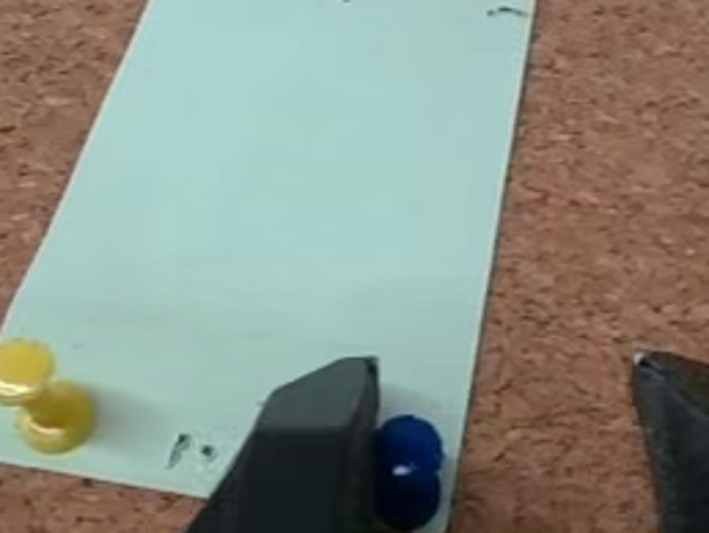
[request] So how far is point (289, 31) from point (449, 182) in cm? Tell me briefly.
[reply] In the real scene, point (289, 31) and point (449, 182) are separated by 3.2 cm, point to point.
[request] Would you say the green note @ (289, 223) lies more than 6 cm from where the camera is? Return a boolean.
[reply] True
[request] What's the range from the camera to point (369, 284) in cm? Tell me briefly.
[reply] The range from the camera to point (369, 284) is 12.0 cm.
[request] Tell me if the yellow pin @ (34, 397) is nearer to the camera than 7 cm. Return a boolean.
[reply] False
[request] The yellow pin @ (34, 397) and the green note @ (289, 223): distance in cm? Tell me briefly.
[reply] The green note @ (289, 223) lies at a distance from the yellow pin @ (34, 397) of about 3.7 cm.
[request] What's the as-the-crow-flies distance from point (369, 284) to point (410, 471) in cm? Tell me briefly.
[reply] The distance from point (369, 284) to point (410, 471) is 2.6 cm.
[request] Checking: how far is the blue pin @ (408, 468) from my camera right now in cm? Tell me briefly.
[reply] The blue pin @ (408, 468) lies at roughly 10.1 cm from the camera.
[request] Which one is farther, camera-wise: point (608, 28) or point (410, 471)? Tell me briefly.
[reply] Looking at point (608, 28) and point (410, 471), the one further back is point (608, 28).
